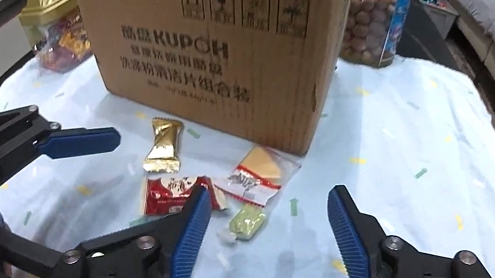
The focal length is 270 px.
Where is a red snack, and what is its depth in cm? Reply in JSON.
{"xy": [170, 193], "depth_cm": 17.0}
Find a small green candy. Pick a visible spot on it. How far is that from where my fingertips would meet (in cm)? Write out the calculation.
Where the fingertips would meet: at (271, 192), depth ~ 12.9 cm
Small green candy: at (248, 221), depth ~ 17.0 cm
Forward = object depth - fingertip depth = 17.0 - 12.9 = 4.1 cm
Right of the fingertips ~ -1.5 cm
Down from the fingertips ~ 3.2 cm
Total distance = sqrt(forward**2 + right**2 + down**2) = sqrt(4.1**2 + (-1.5)**2 + 3.2**2) = 5.4 cm
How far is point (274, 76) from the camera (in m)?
0.17
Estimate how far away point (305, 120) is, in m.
0.19
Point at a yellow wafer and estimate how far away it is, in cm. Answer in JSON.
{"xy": [261, 171], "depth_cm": 19.8}
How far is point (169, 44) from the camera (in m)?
0.18
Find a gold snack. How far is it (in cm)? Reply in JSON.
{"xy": [166, 145], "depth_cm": 21.0}
